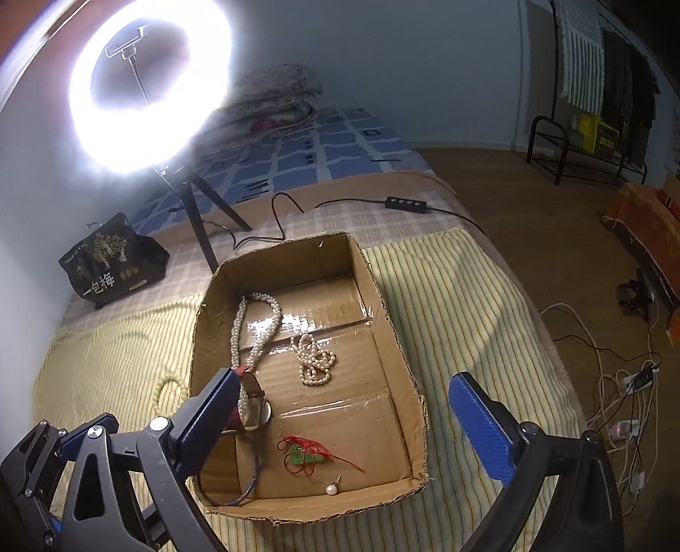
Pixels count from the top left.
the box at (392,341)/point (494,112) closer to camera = The box at (392,341).
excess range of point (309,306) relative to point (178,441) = 23.9 cm.
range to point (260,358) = 26.5 cm.
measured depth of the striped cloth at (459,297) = 27.9 cm.
